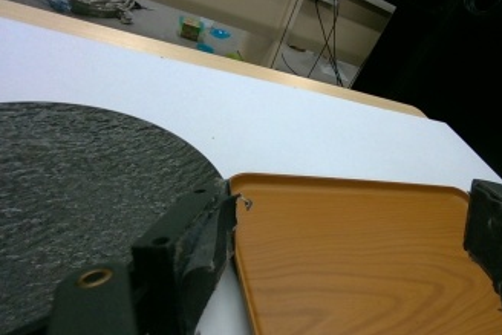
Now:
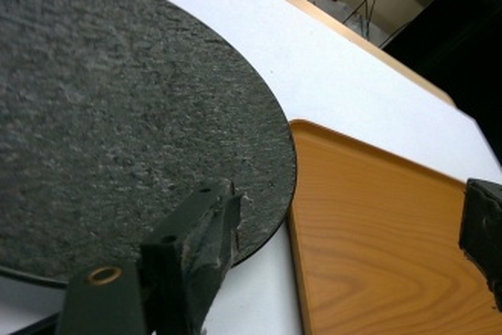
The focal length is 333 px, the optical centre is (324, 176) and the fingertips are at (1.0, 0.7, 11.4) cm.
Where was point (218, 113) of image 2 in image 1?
[155, 190]
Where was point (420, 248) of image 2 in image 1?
[392, 262]
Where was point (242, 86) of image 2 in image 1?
[176, 159]
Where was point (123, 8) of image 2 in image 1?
[55, 125]
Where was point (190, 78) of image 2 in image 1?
[126, 166]
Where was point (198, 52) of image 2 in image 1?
[131, 142]
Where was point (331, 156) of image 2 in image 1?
[281, 199]
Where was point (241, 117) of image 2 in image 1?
[177, 187]
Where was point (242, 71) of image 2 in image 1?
[175, 146]
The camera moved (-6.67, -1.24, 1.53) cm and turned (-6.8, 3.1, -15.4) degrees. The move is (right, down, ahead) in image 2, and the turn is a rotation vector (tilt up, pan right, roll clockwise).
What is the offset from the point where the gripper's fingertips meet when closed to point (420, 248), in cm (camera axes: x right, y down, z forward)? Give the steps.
Match in image 1: (392, 262)
Lens distortion: small
With the camera's turn undone = (392, 262) rotated by (6.8, -3.1, 15.4) degrees = (353, 233)
Parallax in x = 353 - 420 = -67 px
Pixels from centre = 353 - 324 = 29 px
Depth = (focal length * move right - pixels from centre * move ahead) / parallax = (333 * (-6.67) - 29 * 1.53) / (-67) = (-2221.11 - 44.37) / (-67) = -2265.48 / (-67) = 33.8 cm
Right of the camera = (x - centre x) * depth / focal length = (420 - 324) * 33.8 / 333 = 9.7 cm
Down from the camera = (y - centre y) * depth / focal length = (248 - 176) * 33.8 / 333 = 7.3 cm
Offset = (right, down, depth) - fingertips = (9.7, 7.3, 33.8) - (1.0, 0.7, 11.4) = (8.7, 6.6, 22.4) cm
Between the fingers? no
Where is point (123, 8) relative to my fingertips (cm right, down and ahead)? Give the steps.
Match in image 1: (55, 125)
Lens distortion: small
With the camera's turn undone = (55, 125) rotated by (6.8, -3.1, 15.4) degrees = (43, 1)
Parallax in x = 43 - 123 = -80 px
Pixels from centre = 43 - 324 = -281 px
Depth = (focal length * move right - pixels from centre * move ahead) / parallax = (333 * (-6.67) - (-281) * 1.53) / (-80) = (-2221.11 - (-429.93)) / (-80) = -1791.18 / (-80) = 22.4 cm
Right of the camera ≈ -13.7 cm
Down from the camera ≈ -11.4 cm
Offset = (right, down, depth) - fingertips = (-13.7, -11.4, 22.4) - (1.0, 0.7, 11.4) = (-14.7, -12.1, 11.0) cm
Between the fingers? no
